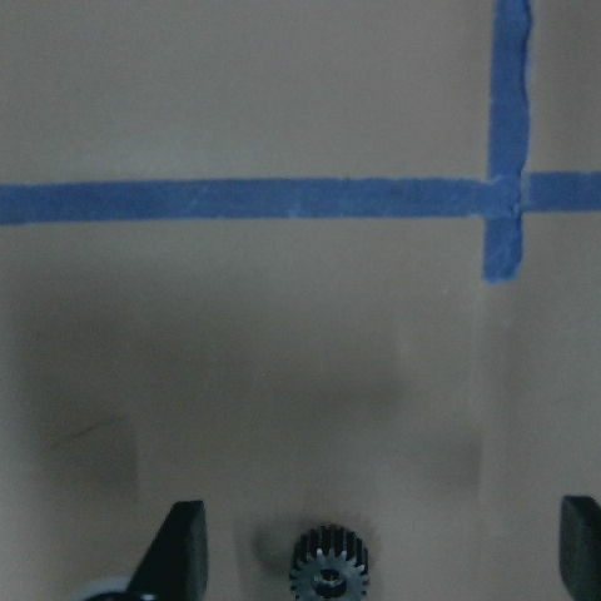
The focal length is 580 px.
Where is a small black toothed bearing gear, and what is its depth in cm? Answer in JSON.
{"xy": [328, 562], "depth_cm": 16.5}
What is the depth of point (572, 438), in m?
0.154
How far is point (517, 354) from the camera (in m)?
0.149
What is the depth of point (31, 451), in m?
0.162
